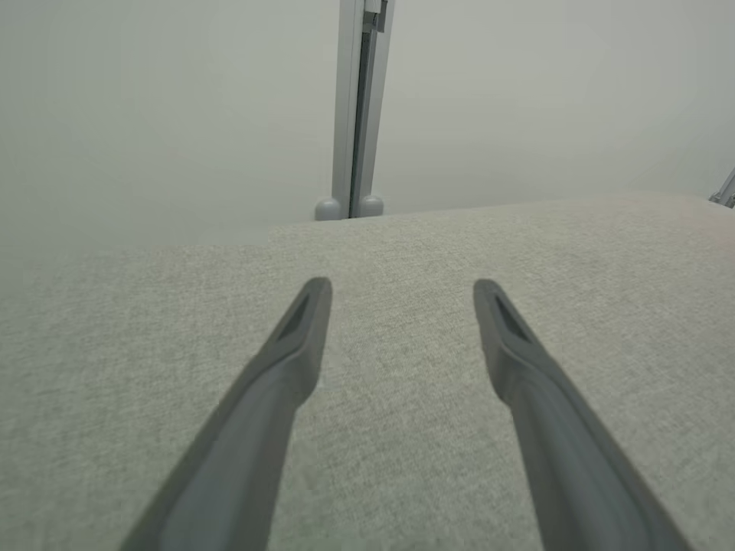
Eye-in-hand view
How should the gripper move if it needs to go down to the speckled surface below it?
slowly, touching down gently

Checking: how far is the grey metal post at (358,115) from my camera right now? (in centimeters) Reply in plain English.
Roughly 53.2 centimeters.

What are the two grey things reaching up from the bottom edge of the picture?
the gripper's fingers

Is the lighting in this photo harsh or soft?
The lighting is soft and even, with no harsh shadows.

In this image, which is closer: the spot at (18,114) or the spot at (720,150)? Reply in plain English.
The spot at (18,114) is closer to the camera.

